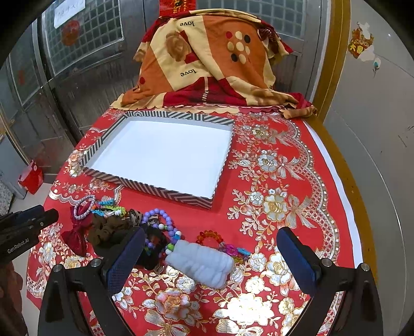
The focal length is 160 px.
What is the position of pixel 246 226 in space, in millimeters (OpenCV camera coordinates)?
(61, 69, 246)

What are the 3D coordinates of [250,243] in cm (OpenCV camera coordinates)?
(6.4, 9.3, 22.9)

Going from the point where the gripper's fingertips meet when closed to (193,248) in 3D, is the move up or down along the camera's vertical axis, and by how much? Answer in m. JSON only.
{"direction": "down", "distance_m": 0.047}

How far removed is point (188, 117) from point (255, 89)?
256mm

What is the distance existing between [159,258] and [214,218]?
10.9 centimetres

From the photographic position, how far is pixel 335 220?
0.237m

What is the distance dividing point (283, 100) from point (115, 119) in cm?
58.8

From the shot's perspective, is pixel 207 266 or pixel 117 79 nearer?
pixel 207 266

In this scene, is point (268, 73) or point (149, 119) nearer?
point (149, 119)

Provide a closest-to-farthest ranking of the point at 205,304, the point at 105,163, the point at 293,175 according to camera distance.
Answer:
the point at 205,304
the point at 293,175
the point at 105,163

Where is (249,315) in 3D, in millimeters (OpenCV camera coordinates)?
(58, 186, 161)

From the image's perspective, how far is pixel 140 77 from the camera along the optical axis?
1.551 ft

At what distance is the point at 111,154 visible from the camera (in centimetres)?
34.6

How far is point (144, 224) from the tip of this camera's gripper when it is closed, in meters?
0.118

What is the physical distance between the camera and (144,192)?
0.930 ft

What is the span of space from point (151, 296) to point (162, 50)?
711mm

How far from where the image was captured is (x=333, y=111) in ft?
1.876

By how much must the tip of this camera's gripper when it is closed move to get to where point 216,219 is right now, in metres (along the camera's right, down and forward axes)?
(0.012, 0.022, 0.126)

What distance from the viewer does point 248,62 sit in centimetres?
43.5

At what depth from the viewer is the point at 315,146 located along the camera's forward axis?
36.4cm

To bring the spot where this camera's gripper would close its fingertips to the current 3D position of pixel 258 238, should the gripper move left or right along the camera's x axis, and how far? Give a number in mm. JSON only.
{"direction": "right", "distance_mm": 79}

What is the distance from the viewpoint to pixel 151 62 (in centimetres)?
44.4

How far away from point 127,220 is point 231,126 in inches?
12.22

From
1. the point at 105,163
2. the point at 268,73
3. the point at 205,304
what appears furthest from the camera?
the point at 268,73

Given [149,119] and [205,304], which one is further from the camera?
[149,119]

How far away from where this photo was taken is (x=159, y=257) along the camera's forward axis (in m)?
0.210

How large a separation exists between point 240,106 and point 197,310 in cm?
53.1
